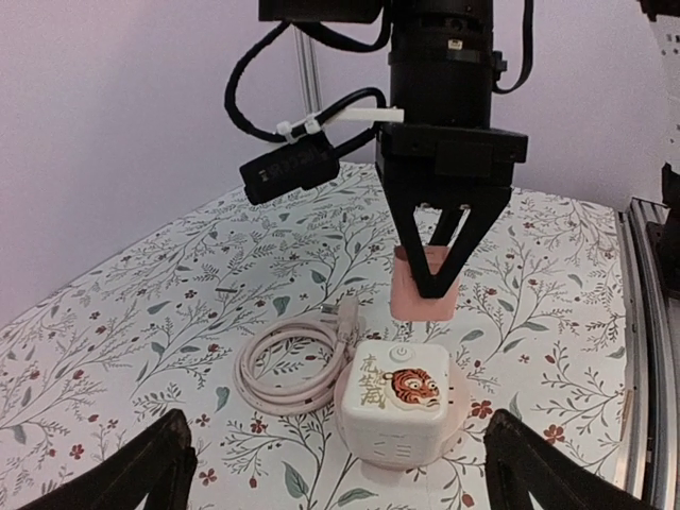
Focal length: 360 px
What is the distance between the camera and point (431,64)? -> 15.5cm.
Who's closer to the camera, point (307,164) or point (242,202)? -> Point (307,164).
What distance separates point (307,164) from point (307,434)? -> 19.7cm.
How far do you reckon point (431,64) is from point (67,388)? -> 43.1cm.
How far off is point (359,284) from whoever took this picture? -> 41.1cm.
